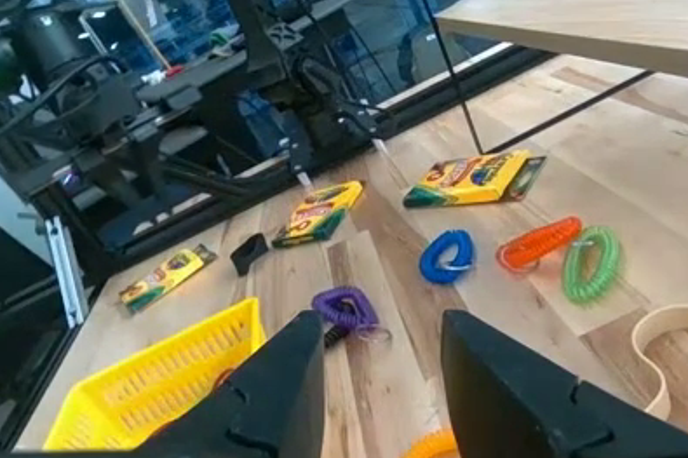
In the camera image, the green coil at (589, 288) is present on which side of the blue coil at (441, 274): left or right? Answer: right
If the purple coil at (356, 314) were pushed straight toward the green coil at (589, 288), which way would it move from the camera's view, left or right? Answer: right
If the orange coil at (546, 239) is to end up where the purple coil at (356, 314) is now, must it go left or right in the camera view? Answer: left
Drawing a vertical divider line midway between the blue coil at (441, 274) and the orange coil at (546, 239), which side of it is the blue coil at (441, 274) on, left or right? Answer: left
